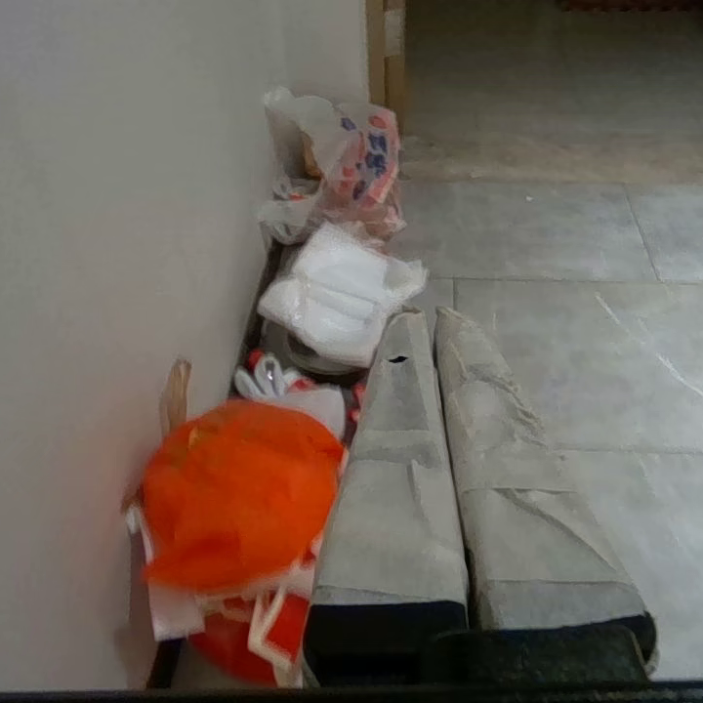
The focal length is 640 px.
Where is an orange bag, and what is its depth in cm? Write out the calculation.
Position in the image: (241, 475)
Edges: (218, 592), (256, 402)
Size in pixels = sqrt((256 - 218)^2 + (592 - 402)^2) = 194 px
Physical size ≈ 20.2 cm
Distance = focal length * physical size / size in pixels = 640 * 20.2 / 194 = 66.6 cm
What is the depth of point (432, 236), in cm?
138.8
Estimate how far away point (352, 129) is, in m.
1.254
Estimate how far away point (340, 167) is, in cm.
123.7
